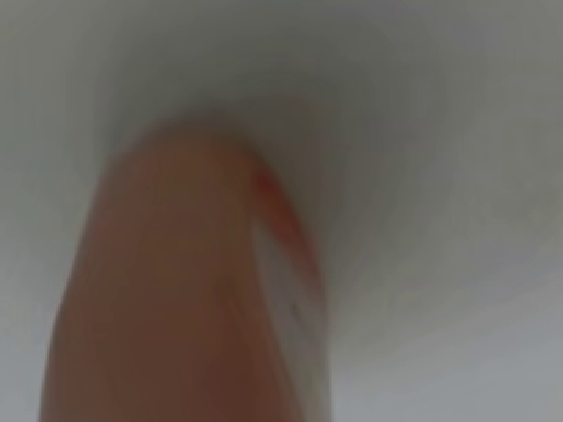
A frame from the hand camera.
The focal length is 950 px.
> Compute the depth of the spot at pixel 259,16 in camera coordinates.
About 0.14 m.
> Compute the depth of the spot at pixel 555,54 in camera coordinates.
About 0.14 m.
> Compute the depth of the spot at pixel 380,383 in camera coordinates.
About 0.17 m.
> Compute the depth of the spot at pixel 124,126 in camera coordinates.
About 0.14 m.
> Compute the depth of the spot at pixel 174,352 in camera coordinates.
About 0.10 m.
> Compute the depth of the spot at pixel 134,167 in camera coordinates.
About 0.14 m.
